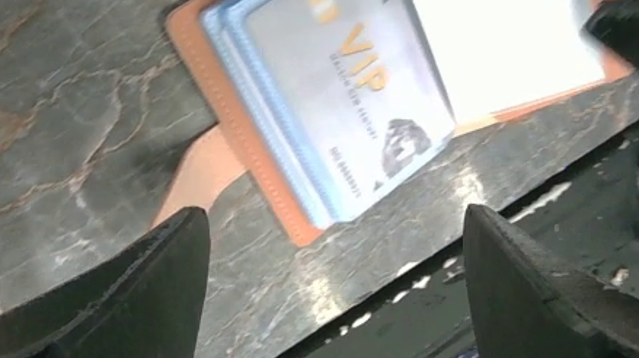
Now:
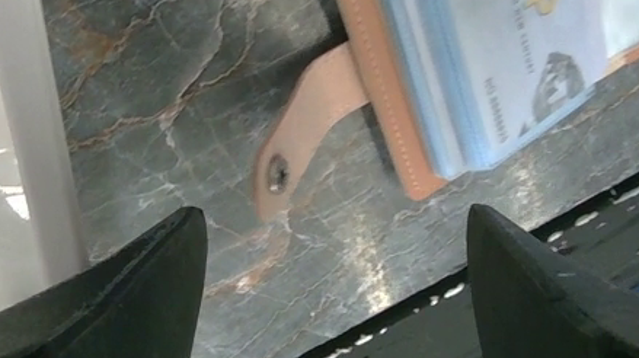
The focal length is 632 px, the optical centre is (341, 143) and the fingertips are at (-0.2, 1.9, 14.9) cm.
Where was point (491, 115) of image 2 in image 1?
[342, 177]
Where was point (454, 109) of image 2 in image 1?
[311, 174]
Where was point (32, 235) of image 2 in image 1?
out of view
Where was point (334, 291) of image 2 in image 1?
[247, 328]
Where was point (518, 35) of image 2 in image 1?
[356, 110]
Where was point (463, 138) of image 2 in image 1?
[324, 197]
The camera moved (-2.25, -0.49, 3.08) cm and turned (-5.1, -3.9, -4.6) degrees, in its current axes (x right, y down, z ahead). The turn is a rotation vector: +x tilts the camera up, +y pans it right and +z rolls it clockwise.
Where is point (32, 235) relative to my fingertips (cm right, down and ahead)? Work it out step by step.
Match in image 1: out of view, so can't triangulate
Depth by eye ≈ 17.4 cm
Right of the camera = (x - centre x) × depth / focal length = (32 - 341) × 17.4 / 632 = -8.5 cm
Down from the camera = (y - centre y) × depth / focal length = (235 - 143) × 17.4 / 632 = 2.5 cm
Offset = (right, down, depth) - fingertips = (-8.5, 2.5, 17.4) - (-0.2, 1.9, 14.9) = (-8.3, 0.6, 2.5) cm
Between the fingers? no
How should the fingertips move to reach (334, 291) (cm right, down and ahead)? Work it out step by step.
Match in image 1: (247, 328)
Lens distortion: small
Corrected for the turn = (247, 328) rotated by (5.1, 3.9, 4.6) degrees = (280, 261)
Shift in x = 280 - 334 = -54 px
Pixels from centre = 280 - 341 = -61 px
Depth = (focal length × move right - pixels from centre × move ahead) / shift = (632 × (-2.25) - (-61) × 3.08) / (-54) = (-1422 - (-187.88)) / (-54) = -1234.12 / (-54) = 22.9 cm
Right of the camera = (x - centre x) × depth / focal length = (334 - 341) × 22.9 / 632 = -0.3 cm
Down from the camera = (y - centre y) × depth / focal length = (291 - 143) × 22.9 / 632 = 5.4 cm
Offset = (right, down, depth) - fingertips = (-0.3, 5.4, 22.9) - (-0.2, 1.9, 14.9) = (-0.1, 3.5, 8.0) cm
Between the fingers? no
